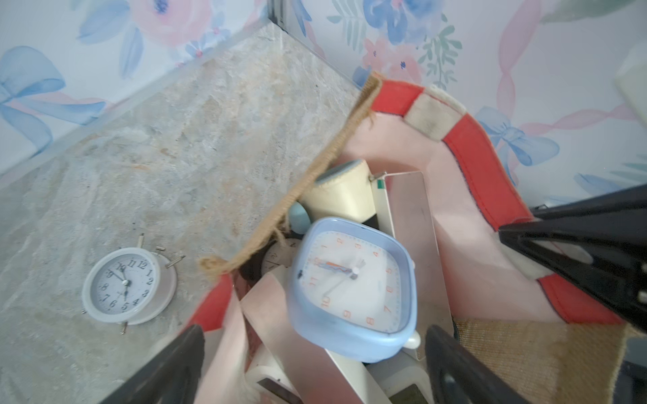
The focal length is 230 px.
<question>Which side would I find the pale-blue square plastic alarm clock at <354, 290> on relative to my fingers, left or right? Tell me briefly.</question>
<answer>Easy: right.</answer>
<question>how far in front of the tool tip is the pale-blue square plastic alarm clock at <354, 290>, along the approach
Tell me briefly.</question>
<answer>The pale-blue square plastic alarm clock at <354, 290>: 6.1 cm.</answer>
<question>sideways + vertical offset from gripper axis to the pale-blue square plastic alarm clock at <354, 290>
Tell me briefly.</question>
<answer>Shift 2.6 cm to the right and 4.1 cm down.</answer>
